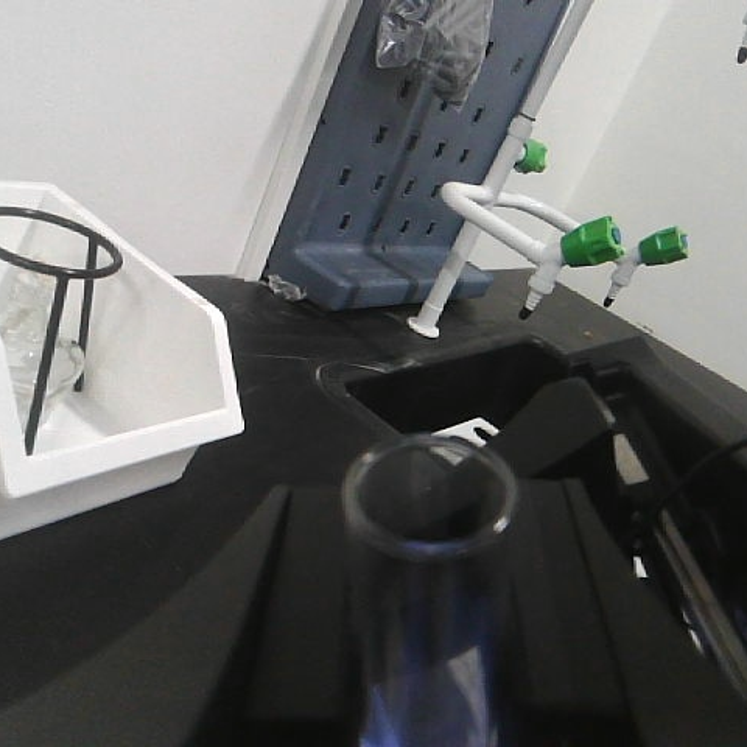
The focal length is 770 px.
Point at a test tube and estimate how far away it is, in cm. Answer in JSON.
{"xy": [428, 568], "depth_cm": 8.4}
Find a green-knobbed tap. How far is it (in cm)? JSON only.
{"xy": [568, 235], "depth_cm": 72.8}
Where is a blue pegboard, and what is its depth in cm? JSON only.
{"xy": [411, 156], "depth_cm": 96.5}
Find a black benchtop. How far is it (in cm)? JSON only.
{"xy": [280, 444], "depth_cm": 60.4}
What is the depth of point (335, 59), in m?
0.788
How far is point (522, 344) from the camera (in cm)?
110.3
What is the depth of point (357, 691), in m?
0.084
